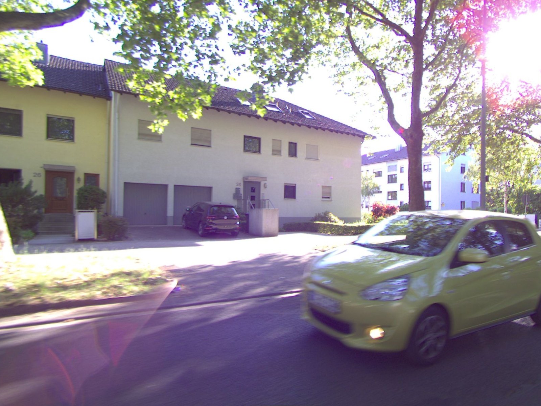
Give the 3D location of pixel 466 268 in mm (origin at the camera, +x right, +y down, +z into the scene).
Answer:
(2126, 684, 3501)

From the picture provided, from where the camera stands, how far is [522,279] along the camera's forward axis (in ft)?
13.1

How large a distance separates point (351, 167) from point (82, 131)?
1742 cm

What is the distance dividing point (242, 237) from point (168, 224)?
5467mm

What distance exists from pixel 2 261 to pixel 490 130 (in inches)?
735

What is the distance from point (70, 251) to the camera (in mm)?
8855

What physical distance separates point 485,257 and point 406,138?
27.5ft

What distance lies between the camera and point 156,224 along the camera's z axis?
16658 mm

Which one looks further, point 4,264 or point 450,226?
point 4,264

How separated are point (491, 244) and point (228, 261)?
5909 mm

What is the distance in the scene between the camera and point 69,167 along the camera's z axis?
17.4m

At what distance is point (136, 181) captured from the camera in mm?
17881

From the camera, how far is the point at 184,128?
61.7 ft

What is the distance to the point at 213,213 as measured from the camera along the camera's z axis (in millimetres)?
14369

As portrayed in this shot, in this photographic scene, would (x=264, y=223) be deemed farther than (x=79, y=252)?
Yes

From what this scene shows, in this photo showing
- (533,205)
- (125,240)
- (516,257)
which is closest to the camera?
(516,257)

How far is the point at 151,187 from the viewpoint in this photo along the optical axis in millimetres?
18262

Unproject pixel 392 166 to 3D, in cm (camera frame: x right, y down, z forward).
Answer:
(2095, -595, 5633)

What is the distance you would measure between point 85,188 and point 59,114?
4.19m

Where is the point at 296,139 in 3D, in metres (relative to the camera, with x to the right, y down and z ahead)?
(1.80, -4.16, 22.56)

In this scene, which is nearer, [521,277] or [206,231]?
[521,277]

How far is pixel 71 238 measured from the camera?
12.4 meters

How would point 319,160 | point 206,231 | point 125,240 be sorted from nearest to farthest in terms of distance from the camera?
point 125,240
point 206,231
point 319,160
